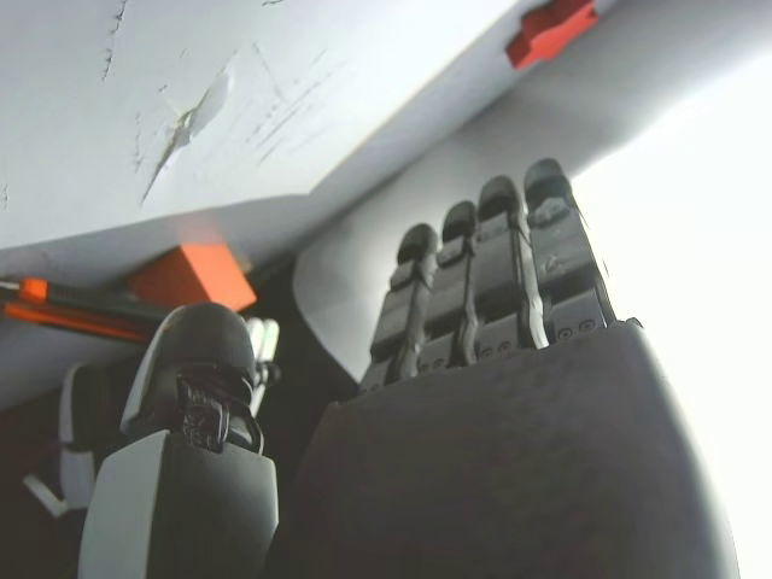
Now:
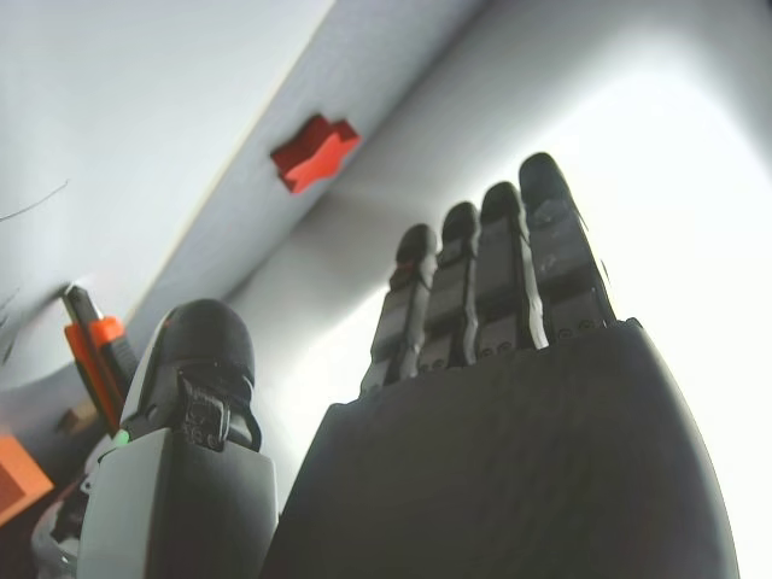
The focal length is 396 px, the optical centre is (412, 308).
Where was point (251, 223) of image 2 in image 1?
[452, 99]
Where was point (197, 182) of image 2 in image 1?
[479, 17]
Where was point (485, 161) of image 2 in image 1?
[707, 68]
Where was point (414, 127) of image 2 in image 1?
[635, 24]
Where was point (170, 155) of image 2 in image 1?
out of view
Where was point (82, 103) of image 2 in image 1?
out of view
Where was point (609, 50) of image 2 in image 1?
out of view
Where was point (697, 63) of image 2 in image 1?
out of view
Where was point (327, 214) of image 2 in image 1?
[502, 113]
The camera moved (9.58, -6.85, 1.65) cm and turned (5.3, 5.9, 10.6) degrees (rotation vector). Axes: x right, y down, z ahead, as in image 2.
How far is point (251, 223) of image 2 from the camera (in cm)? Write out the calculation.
Same point in image 1: (452, 99)
Lens distortion: small
Corrected for the turn = (452, 99) rotated by (-5.3, -5.9, -10.6) degrees = (376, 144)
Parallax in x = 376 - 251 = 125 px
Pixels from centre = 376 - 412 = -36 px
Depth = (focal length * move right - pixels from centre * move ahead) / parallax = (396 * 9.58 - (-36) * 1.65) / 125 = (3793.68 - (-59.4)) / 125 = 3853.08 / 125 = 30.8 cm
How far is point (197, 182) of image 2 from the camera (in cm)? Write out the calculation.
Same point in image 1: (479, 17)
Lens distortion: small
Corrected for the turn = (479, 17) rotated by (-5.3, -5.9, -10.6) degrees = (387, 68)
Parallax in x = 387 - 197 = 190 px
Pixels from centre = 387 - 412 = -25 px
Depth = (focal length * move right - pixels from centre * move ahead) / parallax = (396 * 9.58 - (-25) * 1.65) / 190 = (3793.68 - (-41.25)) / 190 = 3834.93 / 190 = 20.2 cm
